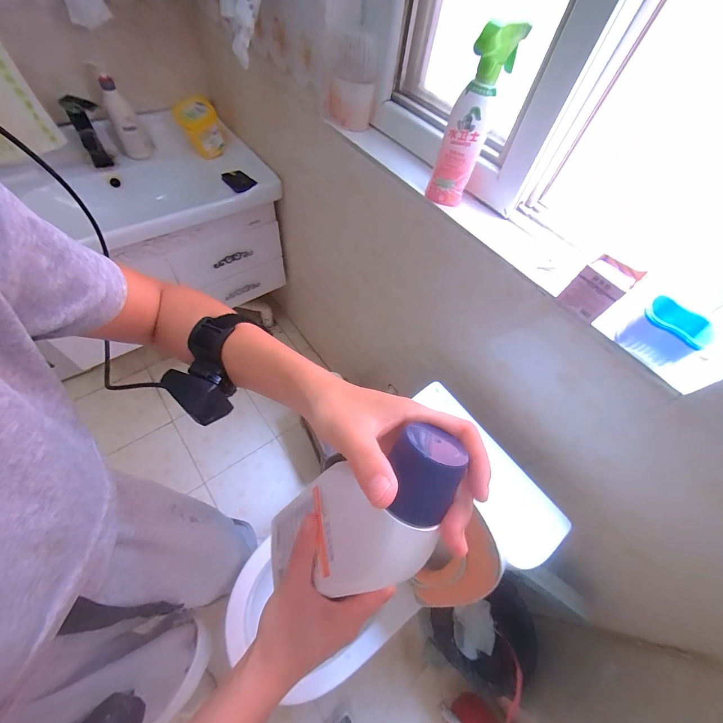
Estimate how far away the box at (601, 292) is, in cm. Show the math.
Edges: (556, 298), (645, 271)
Physical size ~ 13.2 cm
Size in the image = sqrt((645 - 556)**2 + (298 - 271)**2) = 93 px
Focal length ~ 310 px
Distance = focal length * physical size / size in the image = 310 * 13.2 / 93 = 44.0 cm
